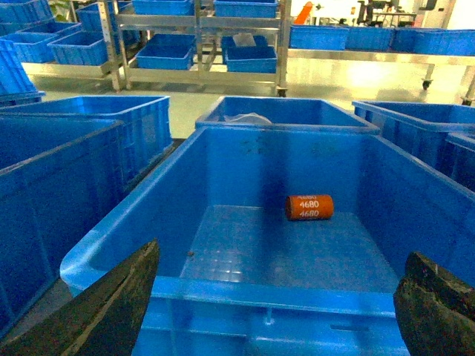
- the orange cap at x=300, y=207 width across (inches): 1.6
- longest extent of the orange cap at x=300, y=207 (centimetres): 8.6
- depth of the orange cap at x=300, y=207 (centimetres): 52.8
